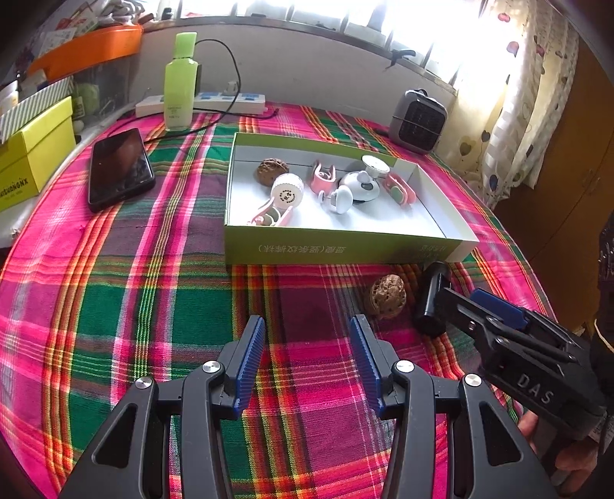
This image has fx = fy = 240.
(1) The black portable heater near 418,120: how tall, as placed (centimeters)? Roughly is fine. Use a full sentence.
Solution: In this pose, the height of the black portable heater near 418,120 is 12 cm.
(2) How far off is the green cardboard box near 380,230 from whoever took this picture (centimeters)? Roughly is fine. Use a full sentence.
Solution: The image puts the green cardboard box near 380,230 at a depth of 22 cm.
